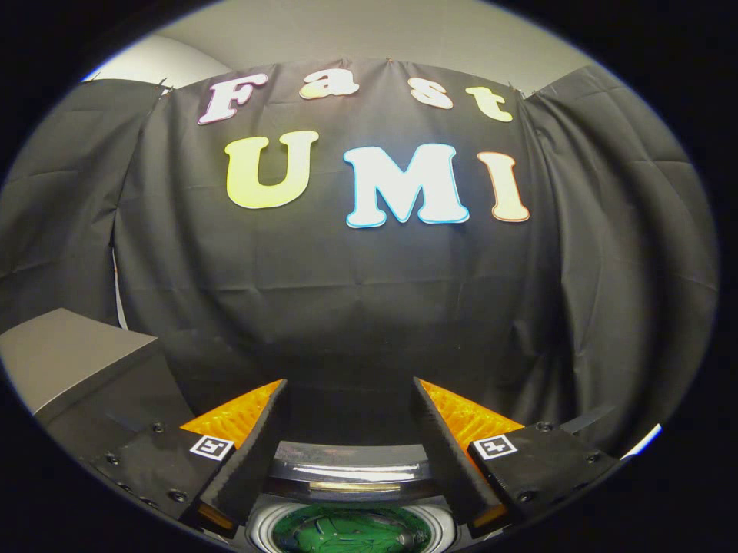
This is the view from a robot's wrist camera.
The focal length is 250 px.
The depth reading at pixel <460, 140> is 70.5 cm.
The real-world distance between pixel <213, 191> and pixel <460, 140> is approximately 85.2 cm.
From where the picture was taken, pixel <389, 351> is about 72.6 cm away.
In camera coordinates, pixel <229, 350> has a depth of 71.4 cm.
